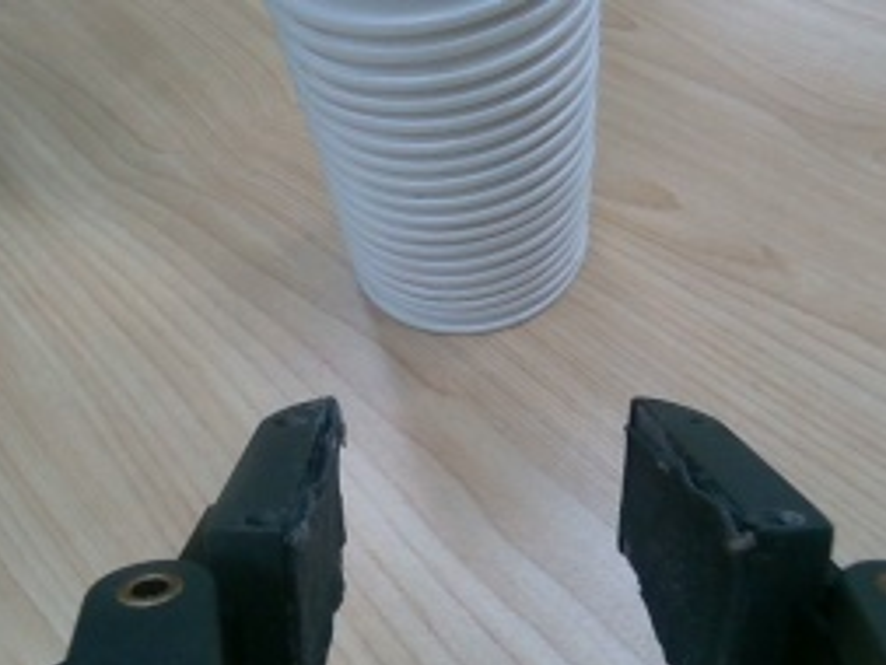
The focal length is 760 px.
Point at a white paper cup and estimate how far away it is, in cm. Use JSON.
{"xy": [446, 85], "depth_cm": 15.1}
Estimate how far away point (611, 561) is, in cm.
17.9
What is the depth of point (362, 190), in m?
0.181
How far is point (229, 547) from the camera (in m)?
0.072
